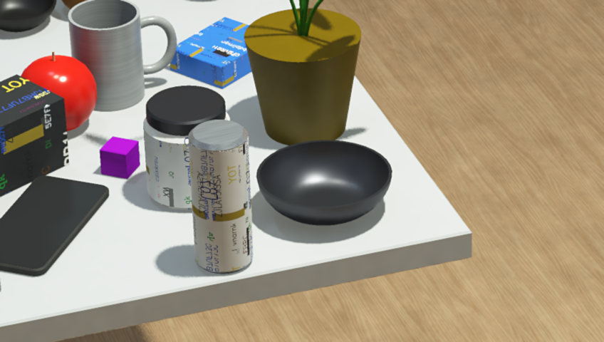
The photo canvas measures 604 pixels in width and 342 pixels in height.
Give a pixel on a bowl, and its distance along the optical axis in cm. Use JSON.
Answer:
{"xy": [324, 181], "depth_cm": 259.7}

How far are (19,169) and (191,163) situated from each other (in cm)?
24.5

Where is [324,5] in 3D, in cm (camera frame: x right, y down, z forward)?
(3.7, -27.1, 449.8)

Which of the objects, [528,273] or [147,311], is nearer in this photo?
[147,311]

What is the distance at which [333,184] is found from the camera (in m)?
2.595

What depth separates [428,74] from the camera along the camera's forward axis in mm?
4281

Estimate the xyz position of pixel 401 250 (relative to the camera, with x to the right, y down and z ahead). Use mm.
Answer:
(91, 73, 2510)

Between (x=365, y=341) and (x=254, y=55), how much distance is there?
1073 millimetres

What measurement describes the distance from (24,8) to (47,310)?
588mm

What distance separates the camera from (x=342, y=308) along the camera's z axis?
12.170 ft

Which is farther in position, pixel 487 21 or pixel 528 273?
pixel 487 21

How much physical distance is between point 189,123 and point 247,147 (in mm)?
113

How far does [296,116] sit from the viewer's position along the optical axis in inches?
104.17

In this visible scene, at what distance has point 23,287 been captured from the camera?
246.3 cm

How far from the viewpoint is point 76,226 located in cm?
253.6

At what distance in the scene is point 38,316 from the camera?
2.422 metres

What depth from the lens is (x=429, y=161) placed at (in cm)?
404.7

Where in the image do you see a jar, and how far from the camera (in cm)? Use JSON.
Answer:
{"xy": [172, 140], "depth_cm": 253.1}

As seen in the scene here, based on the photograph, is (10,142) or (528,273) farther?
(528,273)
